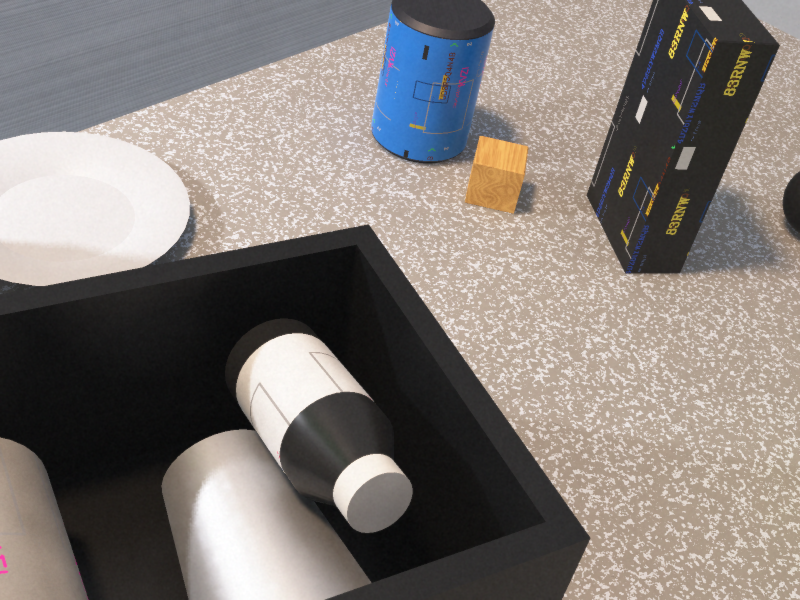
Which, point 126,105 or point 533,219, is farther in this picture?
point 126,105

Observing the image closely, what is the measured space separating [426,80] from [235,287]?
298 mm

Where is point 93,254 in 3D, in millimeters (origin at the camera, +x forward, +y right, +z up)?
(660, -189, 28)

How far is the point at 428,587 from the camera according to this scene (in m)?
0.386

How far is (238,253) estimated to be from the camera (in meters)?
0.505

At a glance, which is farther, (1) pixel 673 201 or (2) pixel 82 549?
(1) pixel 673 201

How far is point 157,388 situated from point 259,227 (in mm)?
208

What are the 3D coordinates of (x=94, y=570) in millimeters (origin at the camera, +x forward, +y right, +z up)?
(501, -143, -127)

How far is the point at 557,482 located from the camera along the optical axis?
0.589m

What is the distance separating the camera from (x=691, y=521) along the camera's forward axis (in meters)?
0.583

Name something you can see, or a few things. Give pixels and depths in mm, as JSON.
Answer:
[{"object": "bottle", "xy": [318, 423], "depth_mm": 445}, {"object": "plate", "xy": [84, 207], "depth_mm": 692}]

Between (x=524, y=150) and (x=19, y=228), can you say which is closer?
(x=19, y=228)

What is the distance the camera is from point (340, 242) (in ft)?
1.714

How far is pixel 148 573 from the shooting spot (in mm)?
504

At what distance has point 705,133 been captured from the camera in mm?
662

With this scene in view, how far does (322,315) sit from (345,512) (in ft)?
0.464

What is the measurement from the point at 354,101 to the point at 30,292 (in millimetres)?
429

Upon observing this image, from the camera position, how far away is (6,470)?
0.438m
